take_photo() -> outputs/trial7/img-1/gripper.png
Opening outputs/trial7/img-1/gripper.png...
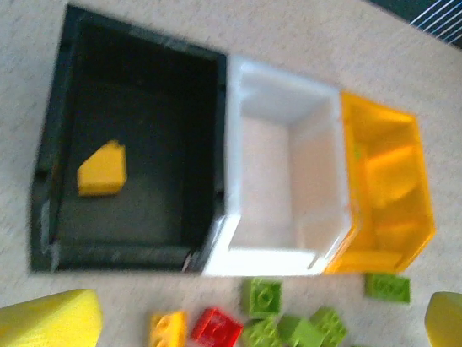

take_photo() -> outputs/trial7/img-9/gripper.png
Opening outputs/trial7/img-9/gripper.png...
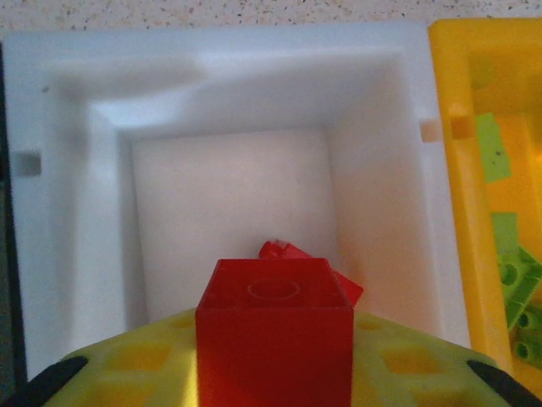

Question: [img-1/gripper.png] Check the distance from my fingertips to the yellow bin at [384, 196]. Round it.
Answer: 14 inches

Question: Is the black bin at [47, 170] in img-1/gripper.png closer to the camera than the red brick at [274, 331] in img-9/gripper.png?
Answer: No

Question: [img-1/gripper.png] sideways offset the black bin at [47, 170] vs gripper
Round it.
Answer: Left: 5 inches

